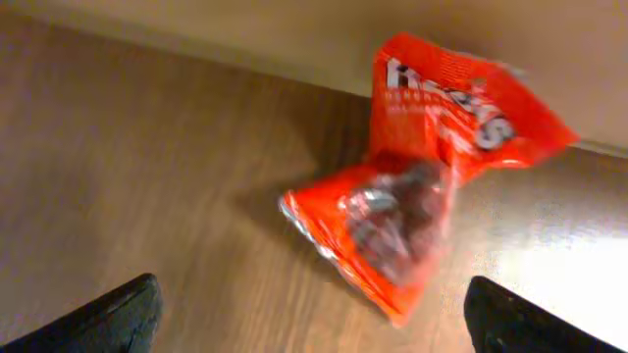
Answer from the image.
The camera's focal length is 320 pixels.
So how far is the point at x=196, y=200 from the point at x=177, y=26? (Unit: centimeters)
14.1 cm.

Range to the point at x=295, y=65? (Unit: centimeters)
24.2 cm.

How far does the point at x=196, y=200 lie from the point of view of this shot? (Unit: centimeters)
23.3 cm.

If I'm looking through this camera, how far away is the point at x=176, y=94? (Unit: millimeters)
253 mm.

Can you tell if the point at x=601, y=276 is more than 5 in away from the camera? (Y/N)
Y.

